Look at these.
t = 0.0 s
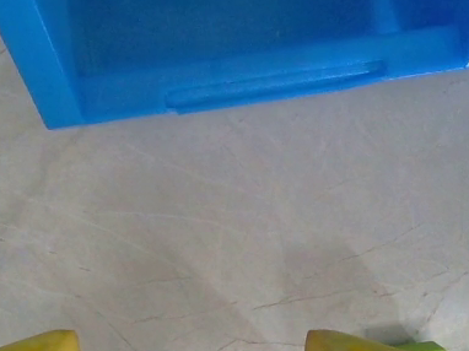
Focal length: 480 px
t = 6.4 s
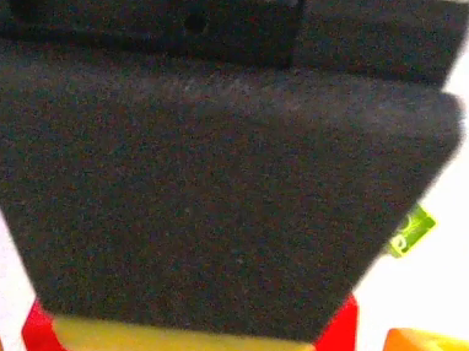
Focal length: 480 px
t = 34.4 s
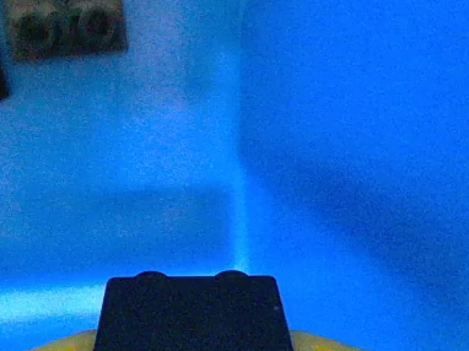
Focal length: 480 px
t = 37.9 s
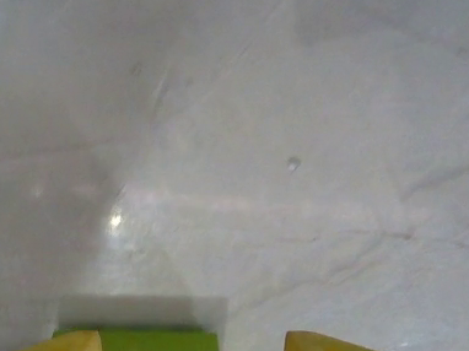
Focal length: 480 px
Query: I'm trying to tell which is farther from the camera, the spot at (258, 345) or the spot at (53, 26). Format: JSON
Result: {"value": "spot at (258, 345)"}
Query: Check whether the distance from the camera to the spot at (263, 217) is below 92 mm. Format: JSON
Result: {"value": false}
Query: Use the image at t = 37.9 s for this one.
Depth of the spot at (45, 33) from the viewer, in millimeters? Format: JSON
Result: {"value_mm": 139}
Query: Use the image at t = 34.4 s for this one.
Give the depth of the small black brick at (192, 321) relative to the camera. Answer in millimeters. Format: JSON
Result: {"value_mm": 80}
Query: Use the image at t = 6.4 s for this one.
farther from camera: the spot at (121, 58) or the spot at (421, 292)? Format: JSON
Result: {"value": "spot at (421, 292)"}
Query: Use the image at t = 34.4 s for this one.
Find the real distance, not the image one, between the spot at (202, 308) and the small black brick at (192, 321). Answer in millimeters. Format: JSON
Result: {"value_mm": 3}
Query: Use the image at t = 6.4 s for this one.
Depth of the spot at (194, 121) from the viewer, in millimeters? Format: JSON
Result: {"value_mm": 50}
